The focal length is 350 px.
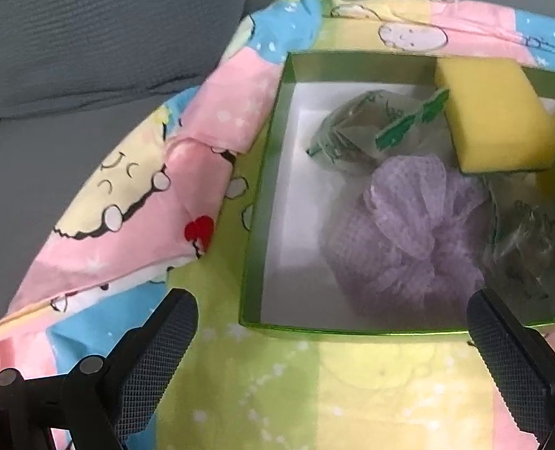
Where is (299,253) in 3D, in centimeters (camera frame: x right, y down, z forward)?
(1.6, 2.1, 24.9)

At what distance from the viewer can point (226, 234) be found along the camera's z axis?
26.9cm

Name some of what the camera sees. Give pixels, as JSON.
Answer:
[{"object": "green box", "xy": [449, 330]}]

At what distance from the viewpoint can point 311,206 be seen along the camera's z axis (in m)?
0.262

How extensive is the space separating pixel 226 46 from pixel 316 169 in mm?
180

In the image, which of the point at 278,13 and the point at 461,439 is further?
the point at 278,13

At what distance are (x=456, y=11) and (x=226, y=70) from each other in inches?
11.57

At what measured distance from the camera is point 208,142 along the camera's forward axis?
0.283 m

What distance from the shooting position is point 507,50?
300mm

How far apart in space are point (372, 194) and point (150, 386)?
155 millimetres

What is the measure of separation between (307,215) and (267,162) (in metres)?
0.067

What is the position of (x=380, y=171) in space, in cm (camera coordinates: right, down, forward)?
(5.8, -3.0, 18.8)

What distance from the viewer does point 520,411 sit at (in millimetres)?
62

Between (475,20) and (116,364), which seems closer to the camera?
(116,364)

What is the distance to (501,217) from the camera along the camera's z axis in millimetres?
172

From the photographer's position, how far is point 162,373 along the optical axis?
0.292 ft

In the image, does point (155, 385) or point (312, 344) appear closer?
point (155, 385)

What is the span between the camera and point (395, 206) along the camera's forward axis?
18.5 cm
